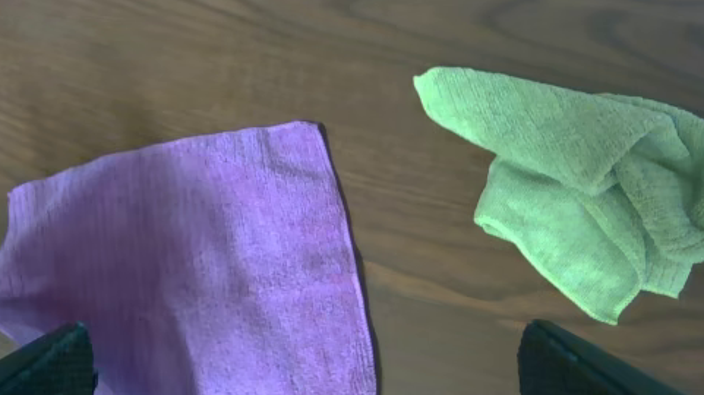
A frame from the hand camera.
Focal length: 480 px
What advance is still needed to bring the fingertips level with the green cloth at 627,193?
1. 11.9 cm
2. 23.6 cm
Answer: 2
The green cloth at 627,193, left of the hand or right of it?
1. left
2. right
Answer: 2
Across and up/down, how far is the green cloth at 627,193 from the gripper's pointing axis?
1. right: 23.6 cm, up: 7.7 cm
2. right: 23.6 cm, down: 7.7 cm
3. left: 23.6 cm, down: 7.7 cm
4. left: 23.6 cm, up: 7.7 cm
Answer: 2
